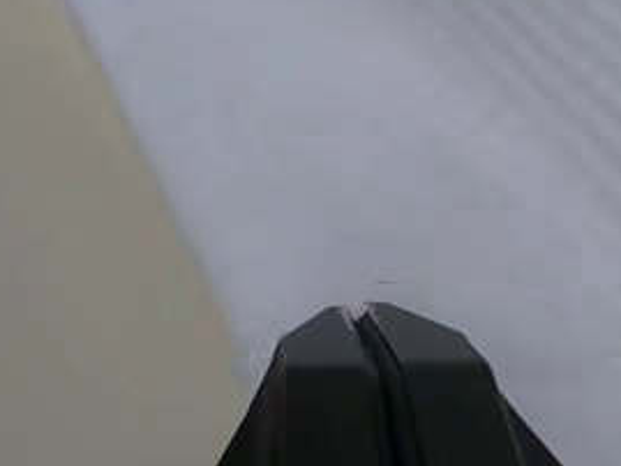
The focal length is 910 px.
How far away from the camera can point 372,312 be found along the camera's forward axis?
0.089 metres

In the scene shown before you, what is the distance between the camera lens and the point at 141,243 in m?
0.138

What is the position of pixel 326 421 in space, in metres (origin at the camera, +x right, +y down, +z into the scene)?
(0.001, 0.014, 0.068)

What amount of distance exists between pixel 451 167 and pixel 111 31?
6.6 cm

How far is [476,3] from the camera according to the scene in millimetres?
146

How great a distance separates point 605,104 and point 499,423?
0.254 ft

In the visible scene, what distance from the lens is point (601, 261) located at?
11.6 cm

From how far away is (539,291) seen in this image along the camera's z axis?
0.370ft

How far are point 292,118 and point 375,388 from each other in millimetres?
69

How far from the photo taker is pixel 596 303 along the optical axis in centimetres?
11.2

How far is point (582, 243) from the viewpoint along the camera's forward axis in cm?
11.8

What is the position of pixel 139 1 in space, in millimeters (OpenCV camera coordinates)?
(-29, -40, 157)

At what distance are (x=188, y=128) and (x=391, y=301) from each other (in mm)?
47

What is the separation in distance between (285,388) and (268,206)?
6.0 centimetres

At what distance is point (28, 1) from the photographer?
0.550 ft

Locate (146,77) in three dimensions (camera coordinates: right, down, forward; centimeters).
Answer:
(-2.7, -2.5, 14.9)

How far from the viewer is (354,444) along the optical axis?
6.6cm
